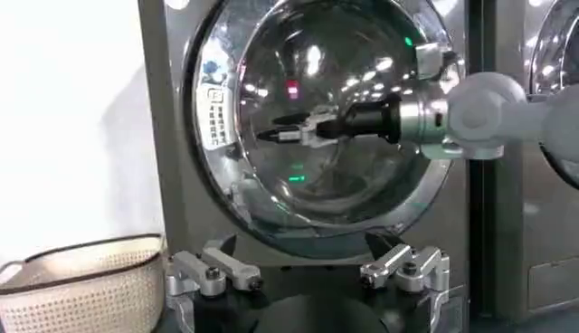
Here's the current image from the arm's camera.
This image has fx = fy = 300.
[INFO] farther from camera (pixel (x=346, y=221) vs pixel (x=78, y=296)): pixel (x=78, y=296)
[INFO] camera depth of pixel (x=74, y=171): 110.4 centimeters
[INFO] proximity winner pixel (x=485, y=316) vs pixel (x=28, y=99): pixel (x=485, y=316)
[INFO] deeper of pixel (x=137, y=177) and pixel (x=157, y=290): pixel (x=137, y=177)
